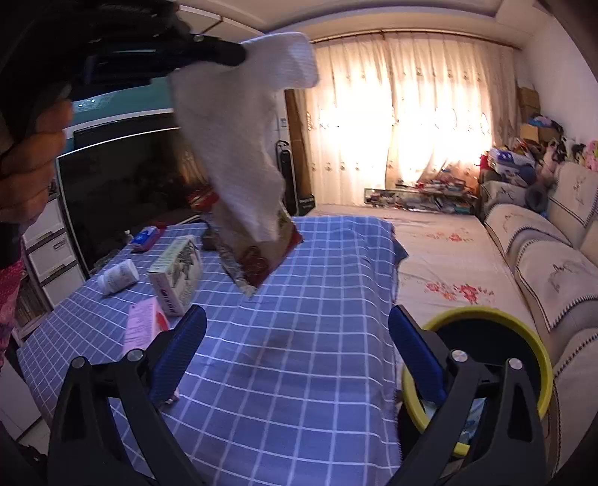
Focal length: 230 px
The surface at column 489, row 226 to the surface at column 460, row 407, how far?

Approx. 78.0 inches

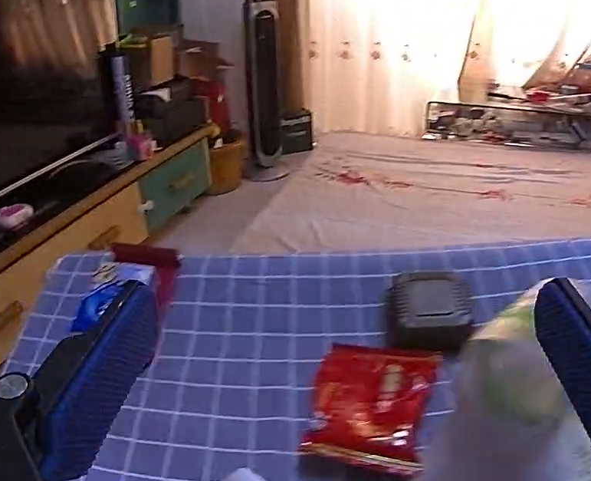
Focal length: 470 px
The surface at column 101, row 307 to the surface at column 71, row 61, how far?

Approx. 61.9 inches

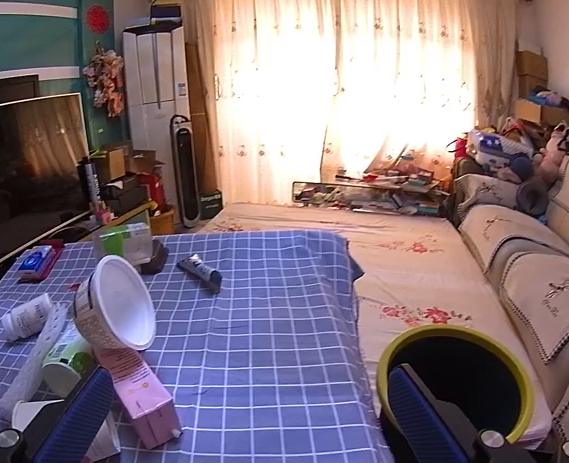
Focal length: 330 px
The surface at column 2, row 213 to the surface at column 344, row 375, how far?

Approx. 73.4 inches

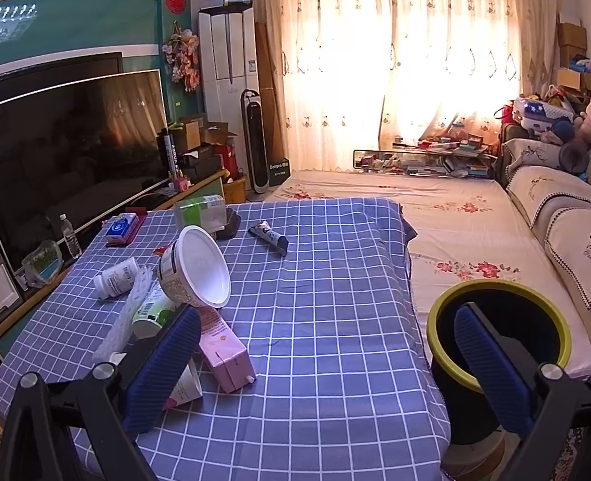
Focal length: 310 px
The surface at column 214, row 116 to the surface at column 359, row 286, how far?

Approx. 98.6 inches

